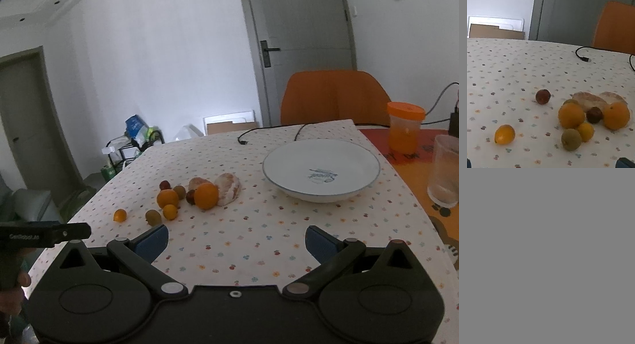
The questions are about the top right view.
[INFO] less depth (the lone small orange fruit at (x=504, y=134) vs the dark round fruit at (x=594, y=114)): lone small orange fruit
[INFO] the lone small orange fruit at (x=504, y=134) real width (mm): 26
[INFO] the kiwi at (x=571, y=139) width (mm): 26
[INFO] the small yellow-orange fruit at (x=585, y=132) ↔ the lone small orange fruit at (x=504, y=134) distance (mm): 106
